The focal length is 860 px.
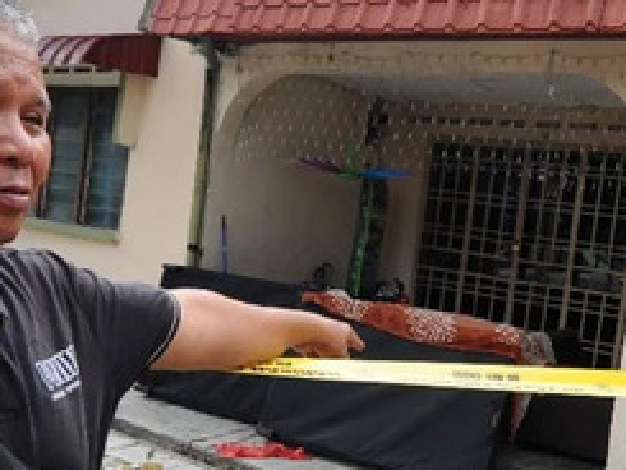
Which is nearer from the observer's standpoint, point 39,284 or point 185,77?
point 39,284

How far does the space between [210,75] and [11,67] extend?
5.91m

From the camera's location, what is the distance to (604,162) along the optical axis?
25.5 ft

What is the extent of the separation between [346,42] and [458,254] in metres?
3.19

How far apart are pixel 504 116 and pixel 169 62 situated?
3.22 metres

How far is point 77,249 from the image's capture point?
8.20 meters

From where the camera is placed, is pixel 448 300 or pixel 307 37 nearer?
pixel 307 37

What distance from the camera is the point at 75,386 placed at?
1.39 meters

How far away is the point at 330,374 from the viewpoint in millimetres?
2514

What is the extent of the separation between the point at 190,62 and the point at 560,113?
11.1 feet

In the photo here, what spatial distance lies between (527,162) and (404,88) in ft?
4.69

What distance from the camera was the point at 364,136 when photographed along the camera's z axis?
28.6ft

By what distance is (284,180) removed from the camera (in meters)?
8.01

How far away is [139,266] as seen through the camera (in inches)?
299

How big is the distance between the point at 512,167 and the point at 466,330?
318cm

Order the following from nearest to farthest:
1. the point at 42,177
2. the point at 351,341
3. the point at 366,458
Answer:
the point at 42,177, the point at 351,341, the point at 366,458

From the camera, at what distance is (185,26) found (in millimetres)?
6511

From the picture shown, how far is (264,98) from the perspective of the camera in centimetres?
760

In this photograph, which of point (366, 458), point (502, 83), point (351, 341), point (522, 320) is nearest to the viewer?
point (351, 341)

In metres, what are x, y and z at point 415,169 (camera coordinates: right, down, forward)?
(1.06, -0.67, 8.86)

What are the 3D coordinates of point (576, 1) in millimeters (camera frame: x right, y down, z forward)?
(1451, -1284, 4705)

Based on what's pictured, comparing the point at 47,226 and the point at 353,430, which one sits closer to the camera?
the point at 353,430

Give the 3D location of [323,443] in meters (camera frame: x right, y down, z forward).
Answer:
(0.07, 1.42, 5.79)
